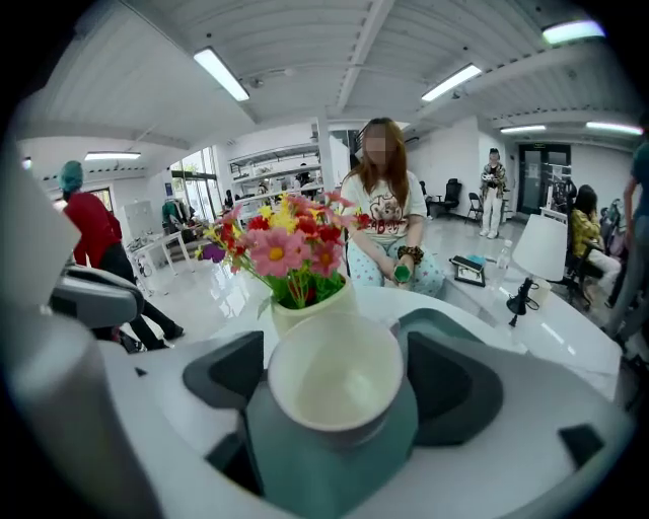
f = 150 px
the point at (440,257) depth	1769 millimeters
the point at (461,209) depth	3162 millimeters
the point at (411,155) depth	4236 millimeters
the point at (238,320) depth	243 millimeters
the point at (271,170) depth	2706 millimeters
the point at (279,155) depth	2738 millimeters
